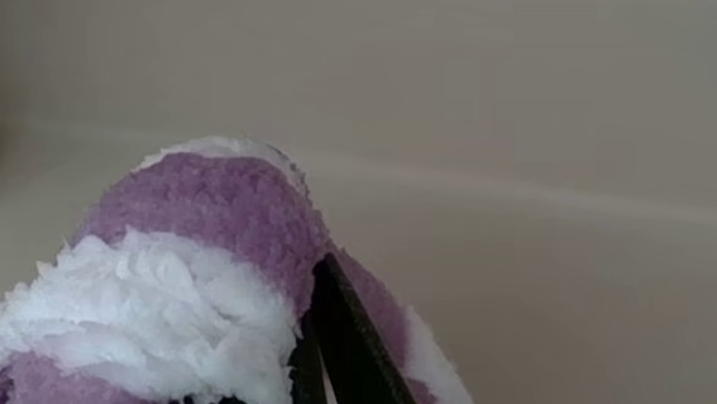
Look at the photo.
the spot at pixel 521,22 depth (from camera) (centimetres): 22
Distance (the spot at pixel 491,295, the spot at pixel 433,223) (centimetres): 3
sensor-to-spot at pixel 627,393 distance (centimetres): 21
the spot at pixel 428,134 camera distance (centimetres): 25
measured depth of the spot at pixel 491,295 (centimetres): 23
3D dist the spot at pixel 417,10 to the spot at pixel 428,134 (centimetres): 4
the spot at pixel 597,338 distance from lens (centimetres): 22
